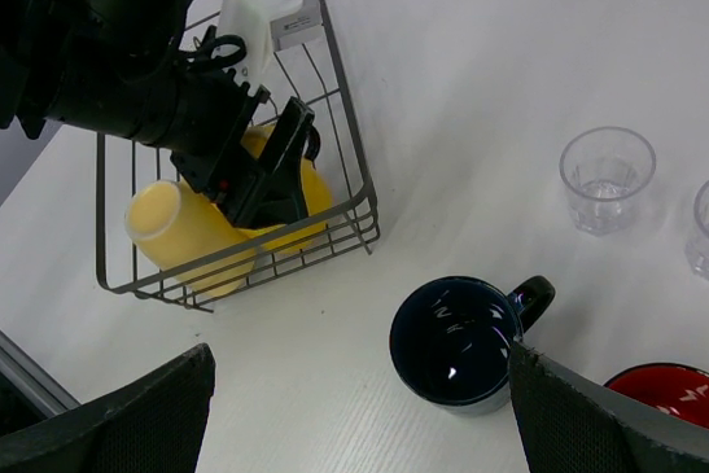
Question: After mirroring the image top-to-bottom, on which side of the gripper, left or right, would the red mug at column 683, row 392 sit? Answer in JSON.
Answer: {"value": "right"}

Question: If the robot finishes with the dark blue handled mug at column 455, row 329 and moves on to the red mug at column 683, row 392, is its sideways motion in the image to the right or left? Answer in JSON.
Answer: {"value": "right"}

